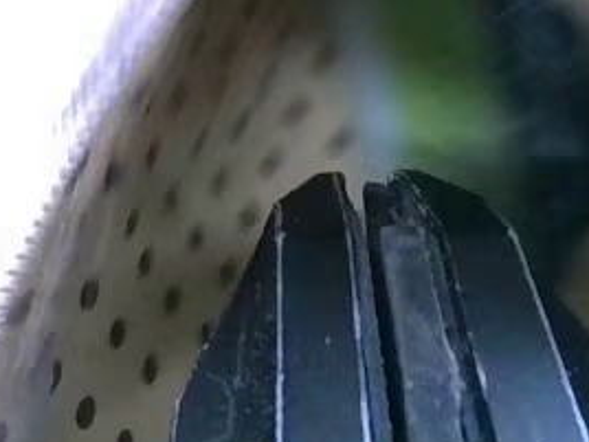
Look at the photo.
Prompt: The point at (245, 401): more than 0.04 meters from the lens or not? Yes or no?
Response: yes

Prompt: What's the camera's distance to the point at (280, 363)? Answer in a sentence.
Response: I'd say 0.065 meters.

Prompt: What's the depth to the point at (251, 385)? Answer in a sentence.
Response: Its depth is about 0.064 meters.

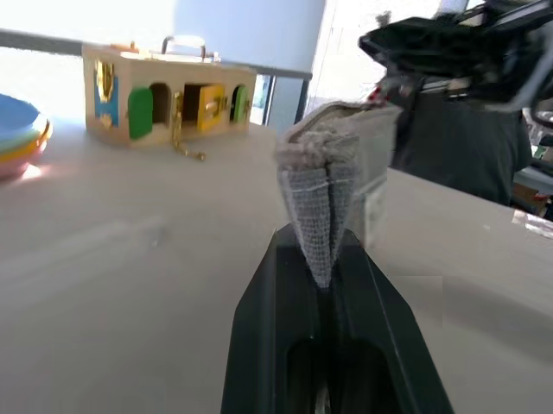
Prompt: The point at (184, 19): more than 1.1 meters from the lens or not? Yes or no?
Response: no

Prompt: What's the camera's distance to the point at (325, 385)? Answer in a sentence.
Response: I'd say 0.063 meters.

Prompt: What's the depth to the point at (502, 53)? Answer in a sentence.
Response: Its depth is about 0.195 meters.

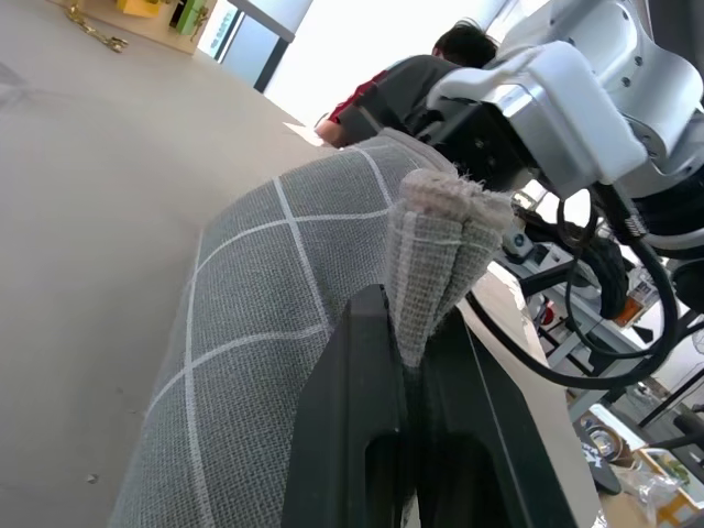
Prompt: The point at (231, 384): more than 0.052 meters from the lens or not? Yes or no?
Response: yes

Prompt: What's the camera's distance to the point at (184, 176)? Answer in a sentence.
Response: I'd say 0.265 meters.

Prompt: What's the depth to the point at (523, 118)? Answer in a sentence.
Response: Its depth is about 0.126 meters.

